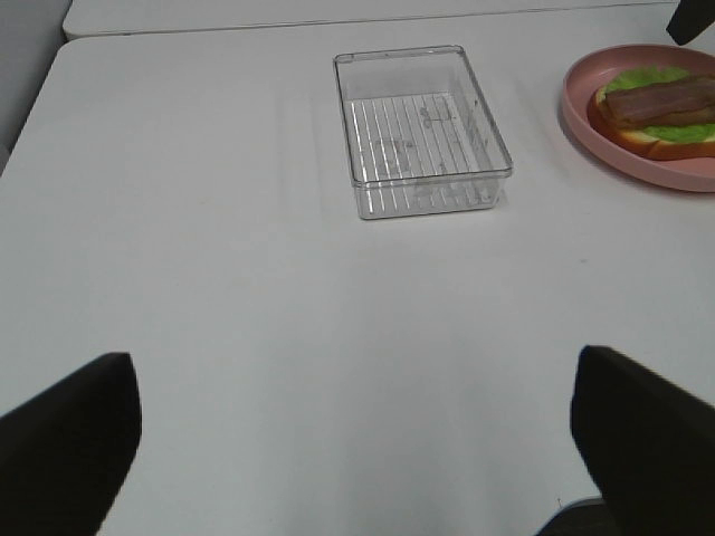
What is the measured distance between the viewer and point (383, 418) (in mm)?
363

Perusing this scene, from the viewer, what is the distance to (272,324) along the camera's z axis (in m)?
0.412

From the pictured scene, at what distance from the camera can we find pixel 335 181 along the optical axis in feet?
1.680

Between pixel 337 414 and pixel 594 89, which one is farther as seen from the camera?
pixel 594 89

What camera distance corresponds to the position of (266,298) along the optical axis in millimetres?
427

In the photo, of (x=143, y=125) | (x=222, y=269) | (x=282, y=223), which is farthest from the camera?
(x=143, y=125)

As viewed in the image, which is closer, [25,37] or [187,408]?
[187,408]

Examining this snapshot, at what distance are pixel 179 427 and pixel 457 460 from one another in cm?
18.0

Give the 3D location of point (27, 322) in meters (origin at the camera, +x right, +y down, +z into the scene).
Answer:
(-0.244, 0.059, 0.414)

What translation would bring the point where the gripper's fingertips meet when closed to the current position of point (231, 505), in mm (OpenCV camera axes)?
(-73, 124, 209)

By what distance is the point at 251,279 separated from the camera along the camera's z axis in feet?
1.440

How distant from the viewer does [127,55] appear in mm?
649

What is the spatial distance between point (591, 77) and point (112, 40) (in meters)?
0.553

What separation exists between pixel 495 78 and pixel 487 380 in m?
0.368

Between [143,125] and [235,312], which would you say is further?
[143,125]

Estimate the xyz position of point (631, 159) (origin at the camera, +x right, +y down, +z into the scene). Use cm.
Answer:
(24.3, -7.4, 48.9)

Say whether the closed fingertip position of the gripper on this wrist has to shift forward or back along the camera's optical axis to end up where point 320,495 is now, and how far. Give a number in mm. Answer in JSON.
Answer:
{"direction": "forward", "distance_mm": 212}

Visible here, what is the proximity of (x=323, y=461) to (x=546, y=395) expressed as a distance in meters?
0.154

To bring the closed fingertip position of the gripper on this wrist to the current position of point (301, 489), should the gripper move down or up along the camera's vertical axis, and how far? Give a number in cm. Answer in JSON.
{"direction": "down", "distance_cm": 11.7}

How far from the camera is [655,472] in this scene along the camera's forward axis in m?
0.093

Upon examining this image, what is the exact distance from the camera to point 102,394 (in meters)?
0.103

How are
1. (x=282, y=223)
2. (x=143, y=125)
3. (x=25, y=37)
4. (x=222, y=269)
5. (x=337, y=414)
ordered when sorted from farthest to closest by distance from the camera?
(x=25, y=37), (x=143, y=125), (x=282, y=223), (x=222, y=269), (x=337, y=414)

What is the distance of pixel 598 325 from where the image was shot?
0.408 meters

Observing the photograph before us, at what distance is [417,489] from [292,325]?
14.4 cm

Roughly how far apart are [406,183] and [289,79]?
24.5cm

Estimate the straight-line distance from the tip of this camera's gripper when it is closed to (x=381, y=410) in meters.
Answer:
0.259

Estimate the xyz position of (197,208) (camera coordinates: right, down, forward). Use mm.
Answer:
(-140, -31, 490)
